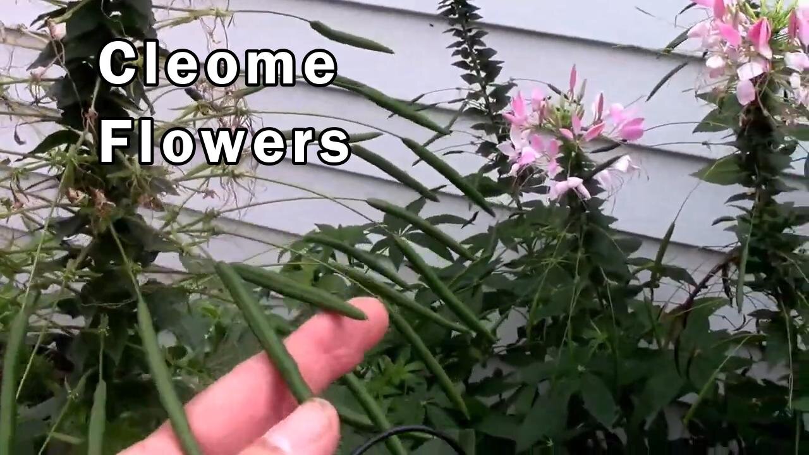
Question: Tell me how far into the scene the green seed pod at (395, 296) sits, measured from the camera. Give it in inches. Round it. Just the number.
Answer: 17

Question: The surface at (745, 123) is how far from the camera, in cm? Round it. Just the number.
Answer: 54

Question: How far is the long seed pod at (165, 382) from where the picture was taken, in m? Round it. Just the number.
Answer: 0.36

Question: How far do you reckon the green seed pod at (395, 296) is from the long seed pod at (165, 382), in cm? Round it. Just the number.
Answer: 13

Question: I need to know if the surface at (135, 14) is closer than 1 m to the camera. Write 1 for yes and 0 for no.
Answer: 1

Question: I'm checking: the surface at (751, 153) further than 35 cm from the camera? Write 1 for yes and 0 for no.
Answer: 1

